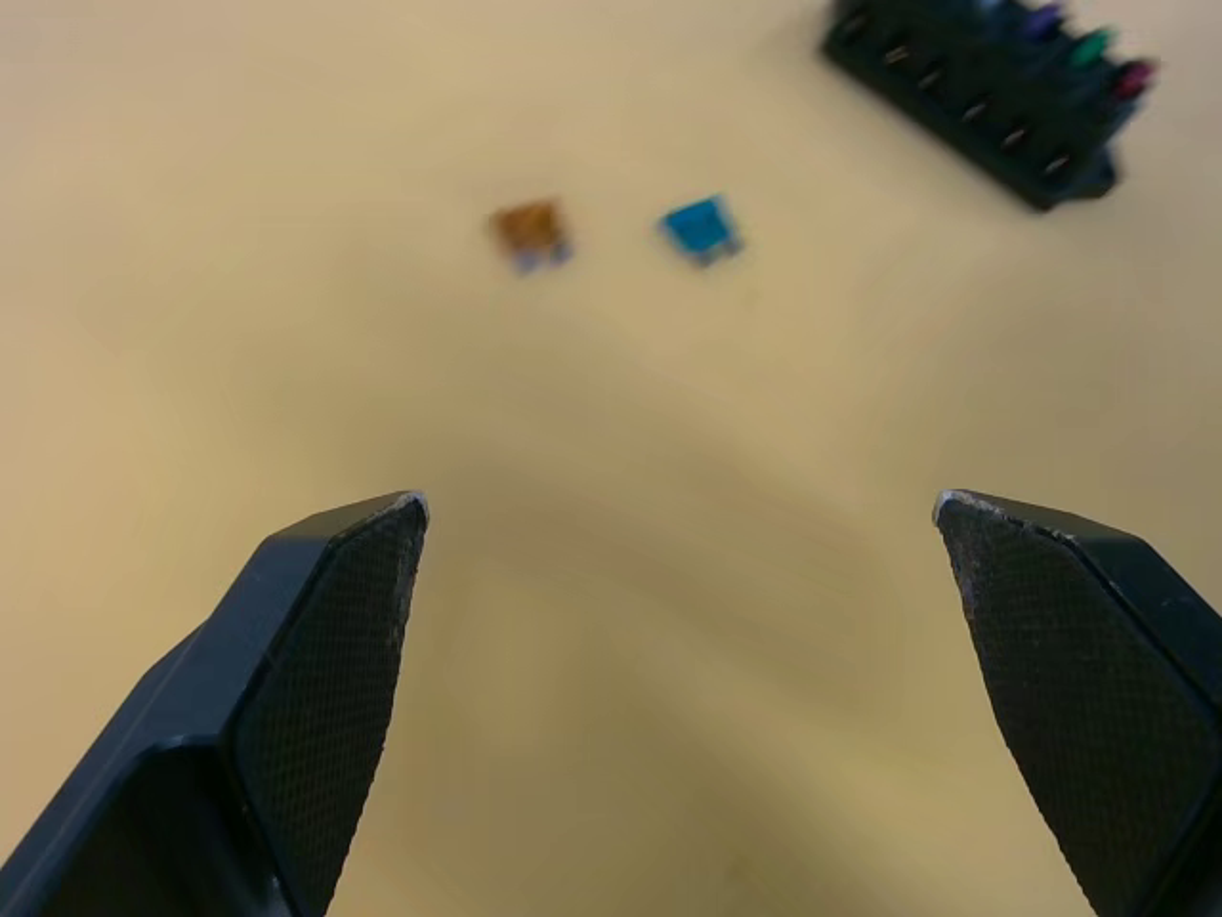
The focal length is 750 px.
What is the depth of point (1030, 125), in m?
0.226
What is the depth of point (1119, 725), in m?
0.066
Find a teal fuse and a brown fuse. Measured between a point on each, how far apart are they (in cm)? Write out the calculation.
Teal fuse: at (699, 226), depth ≈ 21.2 cm
Brown fuse: at (529, 235), depth ≈ 20.5 cm
Offset across the image ≈ 4.8 cm
Depth offset = 21.2 − 20.5 = 0.7 cm
Straight-line distance = √(offset across the image² + depth offset²) = √(4.8² + 0.7²) = 4.9 cm
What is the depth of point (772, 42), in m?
0.258
